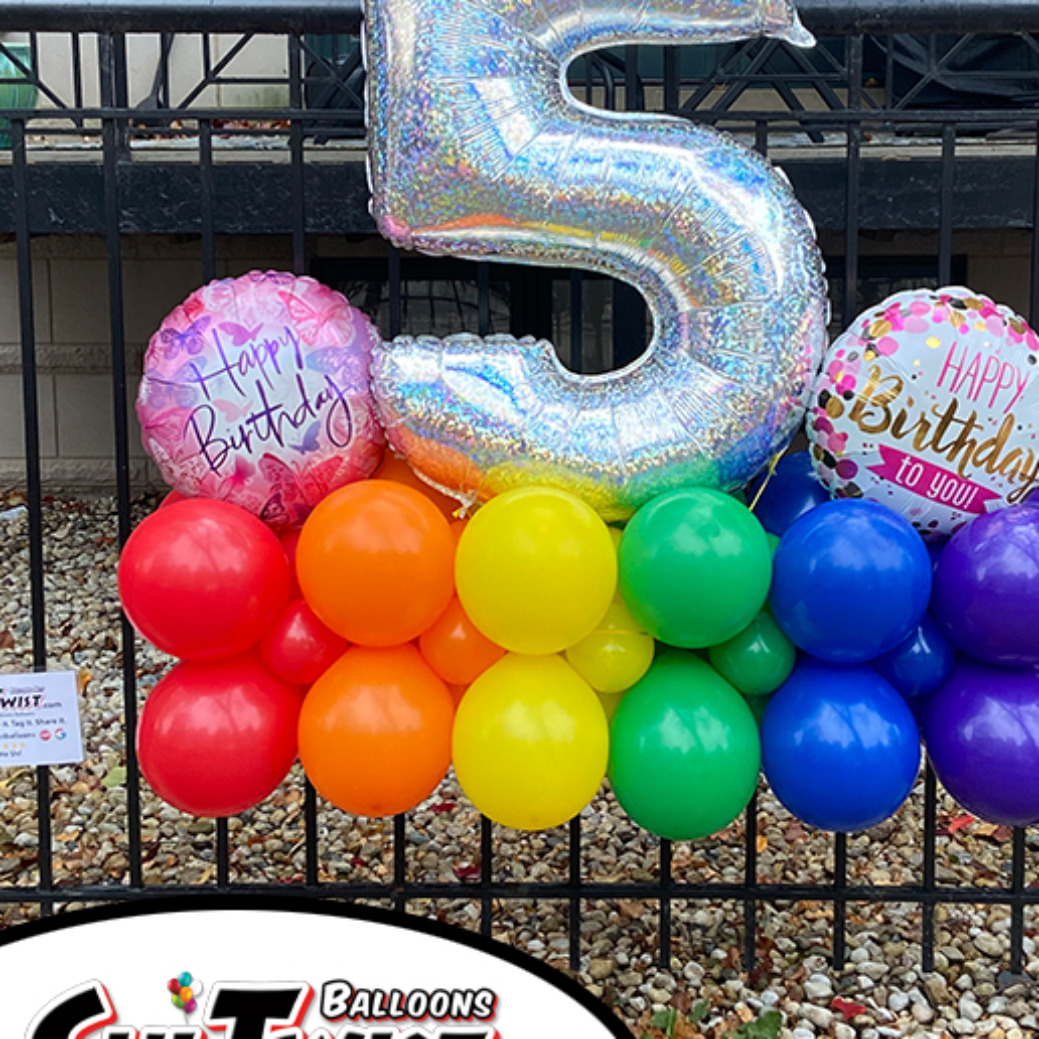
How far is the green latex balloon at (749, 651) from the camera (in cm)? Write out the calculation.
Opposite edges: (724, 679), (784, 633)
Actual size ≈ 11.6 cm
Apparent size = √((784 - 724)² + (679 - 633)²) = 76 px
Focal length ≈ 1300 px
Distance from the camera = focal length · actual size / apparent size = 1300 · 11.6 / 76 = 198.4 cm
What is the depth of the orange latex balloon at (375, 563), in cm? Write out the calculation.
Opposite edges: (375, 479), (375, 648)
Actual size ≈ 24.5 cm
Apparent size = 648 - 479 = 169 px
Distance from the camera = focal length · actual size / apparent size = 1300 · 24.5 / 169 = 188.5 cm
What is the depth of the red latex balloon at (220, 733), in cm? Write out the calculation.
Opposite edges: (221, 660), (221, 817)
Actual size ≈ 23.8 cm
Apparent size = 817 - 660 = 157 px
Distance from the camera = focal length · actual size / apparent size = 1300 · 23.8 / 157 = 197.1 cm
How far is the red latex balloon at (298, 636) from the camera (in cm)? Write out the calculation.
Opposite edges: (322, 622), (272, 673)
Actual size ≈ 11.0 cm
Apparent size = √((322 - 272)² + (673 - 622)²) = 71 px
Distance from the camera = focal length · actual size / apparent size = 1300 · 11.0 / 71 = 201.4 cm
